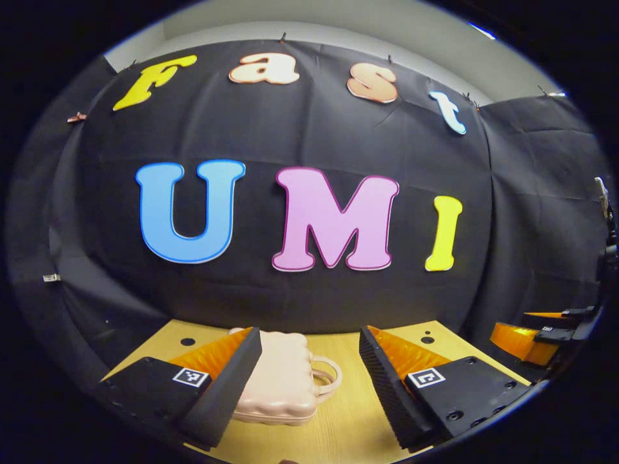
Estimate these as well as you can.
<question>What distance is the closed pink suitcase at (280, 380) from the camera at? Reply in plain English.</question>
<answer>The closed pink suitcase at (280, 380) is at a depth of 30.3 cm.</answer>
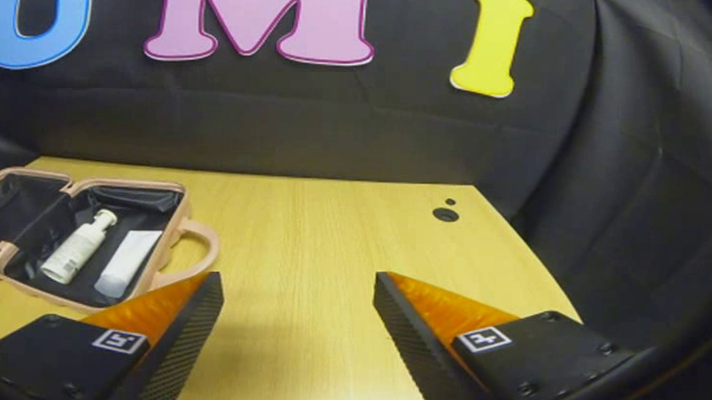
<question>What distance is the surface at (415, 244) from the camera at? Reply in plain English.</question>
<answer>The surface at (415, 244) is at a depth of 49.9 cm.</answer>
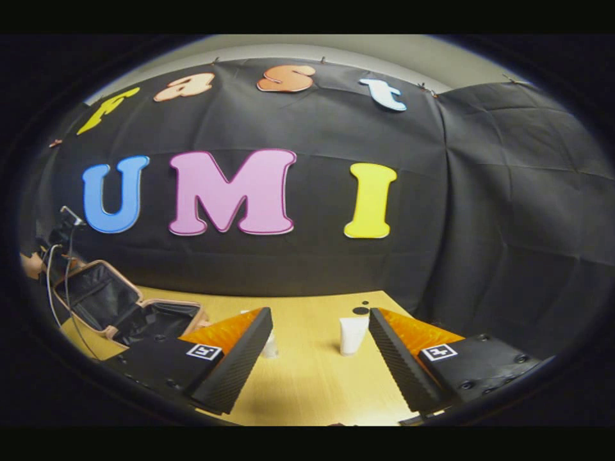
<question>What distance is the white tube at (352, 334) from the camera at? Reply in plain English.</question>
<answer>The white tube at (352, 334) is at a depth of 32.6 cm.</answer>
